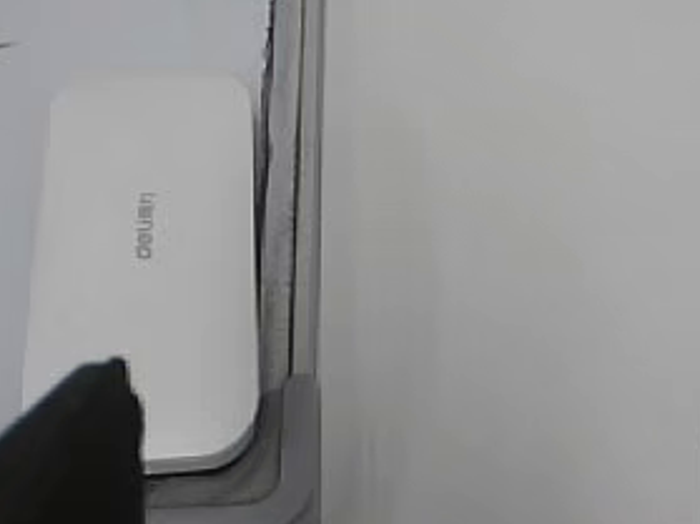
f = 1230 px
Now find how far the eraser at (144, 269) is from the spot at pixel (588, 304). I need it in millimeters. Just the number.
130
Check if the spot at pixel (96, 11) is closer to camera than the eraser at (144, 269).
no
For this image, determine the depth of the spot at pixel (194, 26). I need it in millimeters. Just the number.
417
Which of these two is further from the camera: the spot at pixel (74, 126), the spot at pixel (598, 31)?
spot at pixel (598, 31)
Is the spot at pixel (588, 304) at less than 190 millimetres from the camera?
no
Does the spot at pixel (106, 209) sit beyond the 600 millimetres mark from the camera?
no
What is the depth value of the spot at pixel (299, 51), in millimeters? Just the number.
413
